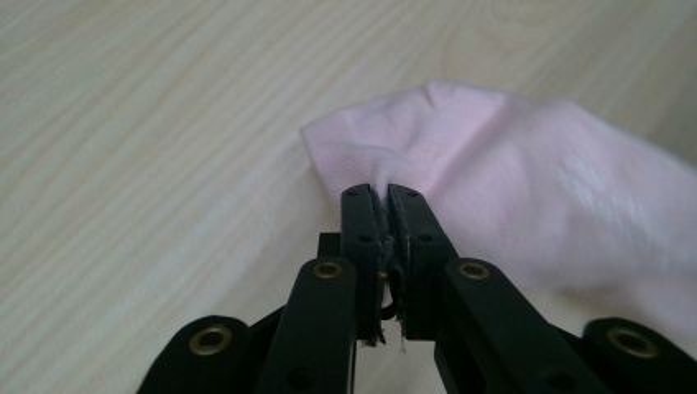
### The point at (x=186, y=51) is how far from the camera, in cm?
Roughly 17.4 centimeters

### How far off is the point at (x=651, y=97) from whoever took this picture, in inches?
Roughly 6.4 inches

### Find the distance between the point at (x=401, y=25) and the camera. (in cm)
Roughly 17.7 centimeters

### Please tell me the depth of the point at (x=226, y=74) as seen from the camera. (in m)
Roughly 0.170 meters

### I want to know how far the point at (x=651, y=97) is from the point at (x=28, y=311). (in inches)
Roughly 11.0 inches

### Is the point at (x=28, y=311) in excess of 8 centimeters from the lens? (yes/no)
Yes

